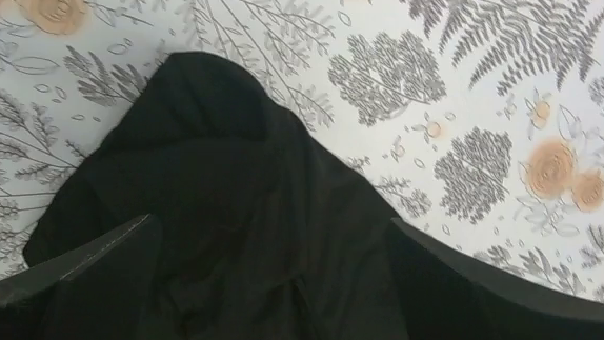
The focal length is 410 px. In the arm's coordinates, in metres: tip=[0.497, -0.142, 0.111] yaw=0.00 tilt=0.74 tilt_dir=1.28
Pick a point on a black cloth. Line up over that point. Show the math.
Black cloth: pixel (273, 325)
Going straight down, the gripper lands at: (234, 185)
Error right in the image ≈ 0.025 m
Error up in the image ≈ -0.091 m
Image right, in the arm's axes = (cos(yaw), sin(yaw)) = (cos(0.00), sin(0.00)) = (1.000, 0.000)
Image up, in the arm's axes = (-sin(yaw), cos(yaw)) = (0.000, 1.000)
Move = error right × image right + error up × image up = 0.025 × (1.000, 0.000) + (-0.091) × (0.000, 1.000) = (0.025, -0.091) m
Target = tip + move = (0.497, -0.142) + (0.025, -0.091) = (0.522, -0.233) m
Length of the move = √(0.025² + (-0.091)²) = 0.094 m
Lined up to begin with (within 0.02 m)? 0.094 ≥ 0.02, so no
